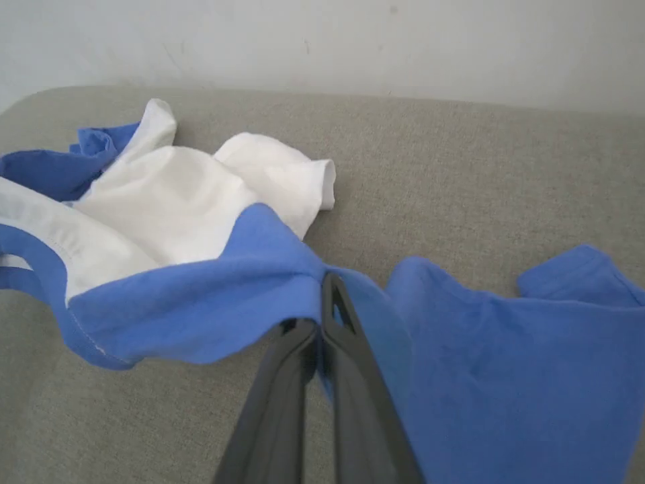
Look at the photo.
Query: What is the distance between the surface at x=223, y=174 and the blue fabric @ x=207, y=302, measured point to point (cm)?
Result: 15.6cm
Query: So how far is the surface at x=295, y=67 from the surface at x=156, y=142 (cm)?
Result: 27.9cm
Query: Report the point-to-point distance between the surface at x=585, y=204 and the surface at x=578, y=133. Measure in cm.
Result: 9.2cm
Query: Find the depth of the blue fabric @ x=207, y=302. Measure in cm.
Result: 12.6cm
